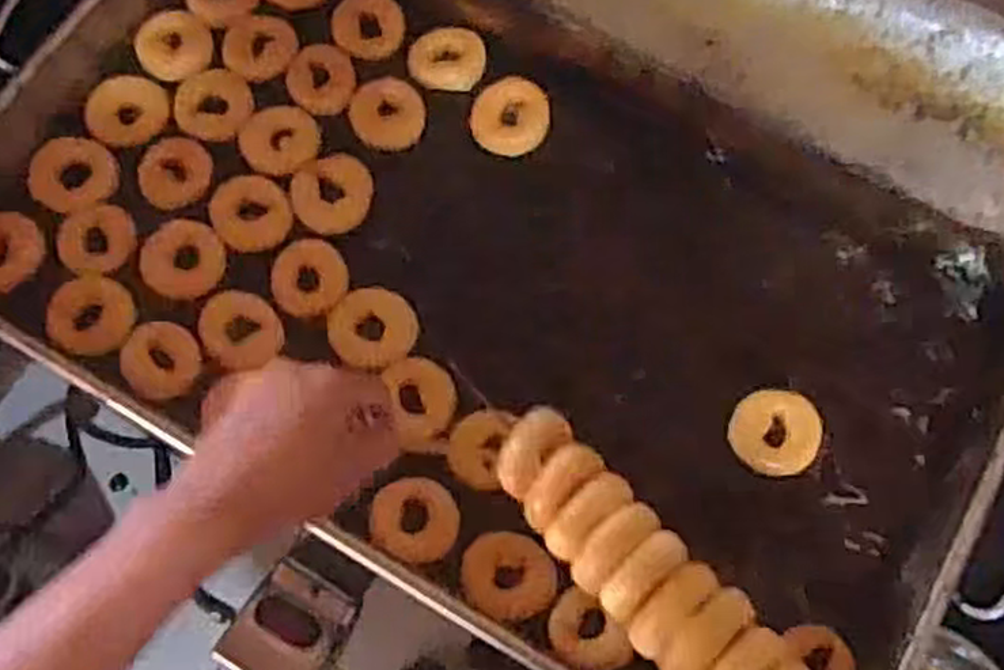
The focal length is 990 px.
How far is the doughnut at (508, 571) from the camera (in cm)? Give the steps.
Edge pixels: (460, 578), (557, 578)
Real span ~ 7.5 cm
Span in the image = 557 - 460 = 97 px
Distance = focal length * real span / span in the image = 990 * 7.5 / 97 = 76.5 cm
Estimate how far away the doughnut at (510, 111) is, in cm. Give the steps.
Edge pixels: (469, 119), (550, 119)
Real span ~ 7.5 cm
Span in the image = 550 - 469 = 81 px
Distance = focal length * real span / span in the image = 990 * 7.5 / 81 = 91.7 cm
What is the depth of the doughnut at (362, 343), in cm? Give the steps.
Edge pixels: (327, 328), (419, 328)
Real span ~ 7.8 cm
Span in the image = 419 - 327 = 92 px
Distance = focal length * real span / span in the image = 990 * 7.8 / 92 = 83.9 cm
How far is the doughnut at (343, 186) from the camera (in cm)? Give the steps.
Edge pixels: (289, 192), (374, 192)
Real span ~ 7.5 cm
Span in the image = 374 - 289 = 85 px
Distance = focal length * real span / span in the image = 990 * 7.5 / 85 = 87.4 cm
